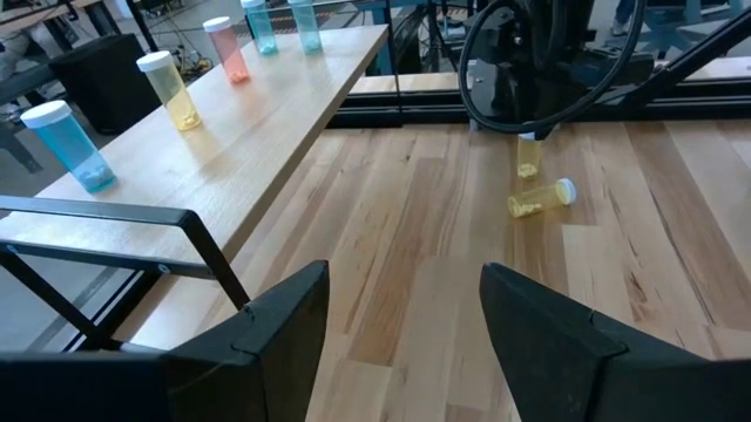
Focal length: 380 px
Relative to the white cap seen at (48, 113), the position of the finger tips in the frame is lower.
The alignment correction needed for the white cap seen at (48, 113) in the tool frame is 22.0 cm left and 3.4 cm up.
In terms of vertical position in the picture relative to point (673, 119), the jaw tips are further down.
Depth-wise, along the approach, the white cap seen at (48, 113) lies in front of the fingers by 14.9 cm.
